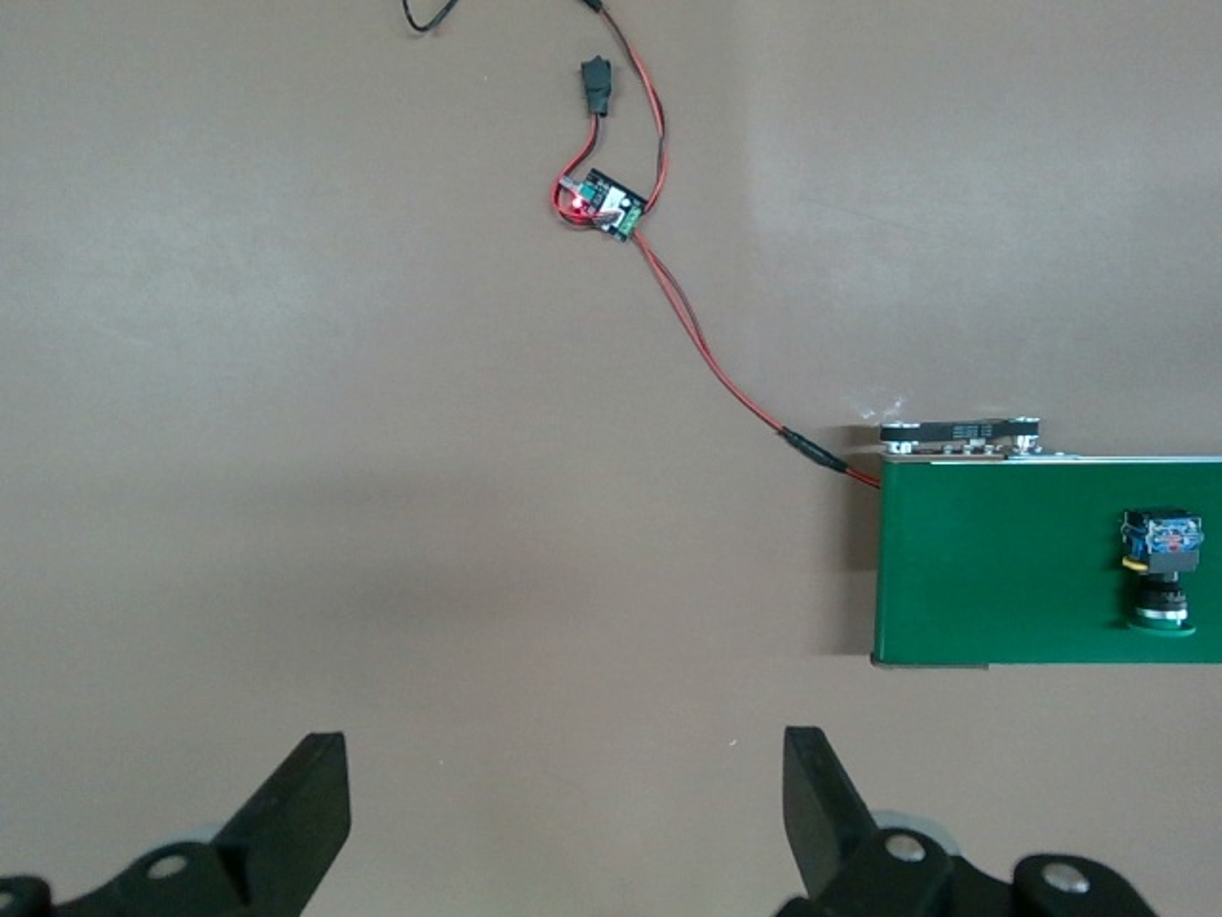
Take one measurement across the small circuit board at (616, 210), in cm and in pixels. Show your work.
Actual size ≈ 4.8 cm
Opposite edges: (581, 189), (636, 222)
Size in the image = √((636 − 581)² + (222 − 189)²) = 64 px
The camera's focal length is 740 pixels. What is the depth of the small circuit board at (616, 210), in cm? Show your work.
Distance = focal length × actual size / size in the image = 740 × 4.8 / 64 = 55.5 cm
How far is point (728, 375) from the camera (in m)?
0.577
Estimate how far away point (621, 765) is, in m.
0.635
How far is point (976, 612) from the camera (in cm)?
52.7
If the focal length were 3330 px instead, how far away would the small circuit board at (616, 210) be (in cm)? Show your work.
Distance = focal length × actual size / size in the image = 3330 × 4.8 / 64 = 249.8 cm
